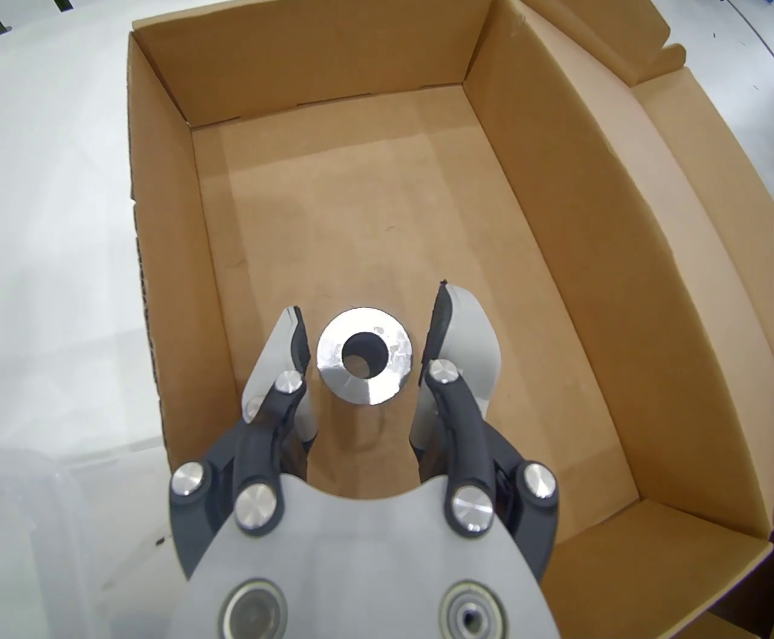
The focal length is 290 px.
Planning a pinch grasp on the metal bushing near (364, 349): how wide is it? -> 3.6 centimeters
